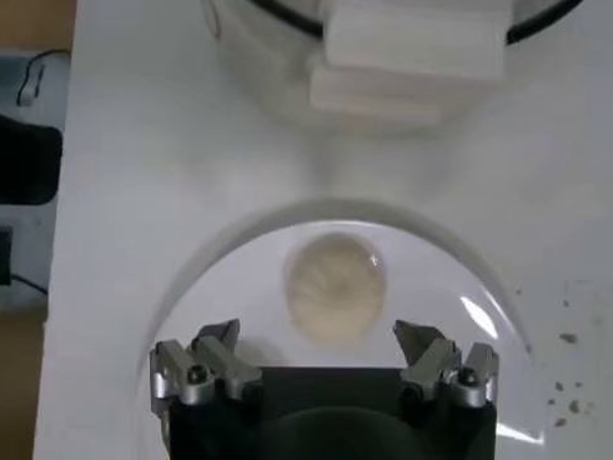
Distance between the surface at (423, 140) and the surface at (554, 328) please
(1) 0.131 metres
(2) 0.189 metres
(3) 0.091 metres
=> 2
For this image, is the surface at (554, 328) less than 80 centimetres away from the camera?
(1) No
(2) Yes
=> 2
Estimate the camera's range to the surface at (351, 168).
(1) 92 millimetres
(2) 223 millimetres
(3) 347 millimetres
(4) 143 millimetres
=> 3
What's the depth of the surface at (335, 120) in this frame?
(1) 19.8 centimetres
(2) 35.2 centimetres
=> 2
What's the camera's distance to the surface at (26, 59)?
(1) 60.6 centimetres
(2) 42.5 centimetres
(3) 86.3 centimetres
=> 3
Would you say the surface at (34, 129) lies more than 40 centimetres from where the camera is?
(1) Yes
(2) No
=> 1
